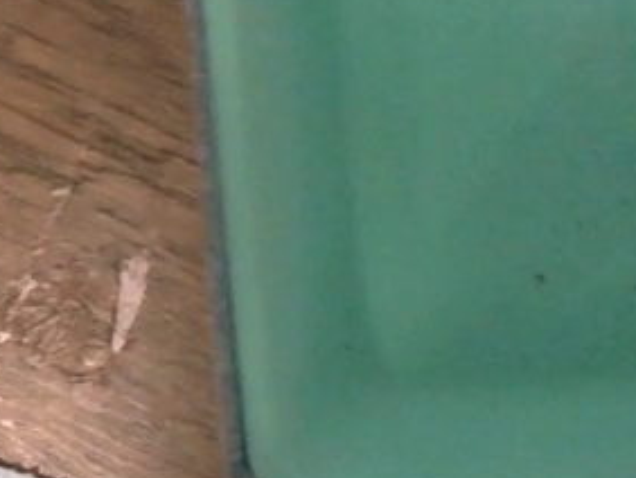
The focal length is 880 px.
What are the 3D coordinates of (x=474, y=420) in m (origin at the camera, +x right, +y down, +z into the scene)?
(0.015, 0.017, 0.085)

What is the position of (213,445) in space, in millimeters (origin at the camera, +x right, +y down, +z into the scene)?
(-11, 22, 91)

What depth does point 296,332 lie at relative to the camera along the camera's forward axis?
7.7 centimetres

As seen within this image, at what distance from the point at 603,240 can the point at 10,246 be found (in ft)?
0.191

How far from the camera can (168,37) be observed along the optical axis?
0.282 feet

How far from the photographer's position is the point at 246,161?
0.234ft

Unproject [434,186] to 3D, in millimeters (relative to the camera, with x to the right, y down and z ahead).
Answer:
(11, -5, 85)

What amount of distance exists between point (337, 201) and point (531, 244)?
1.9cm

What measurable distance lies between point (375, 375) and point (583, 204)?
0.081 ft

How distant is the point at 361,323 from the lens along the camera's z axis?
0.284ft

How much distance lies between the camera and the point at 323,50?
0.082 metres

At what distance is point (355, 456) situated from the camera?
0.076 m

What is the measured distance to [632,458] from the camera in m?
0.077

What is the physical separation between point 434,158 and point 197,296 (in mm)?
27

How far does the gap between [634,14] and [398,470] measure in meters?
0.045

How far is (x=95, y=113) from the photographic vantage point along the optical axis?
0.087 meters

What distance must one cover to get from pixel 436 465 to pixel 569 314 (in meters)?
0.020

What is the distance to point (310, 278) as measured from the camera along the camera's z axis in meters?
0.080
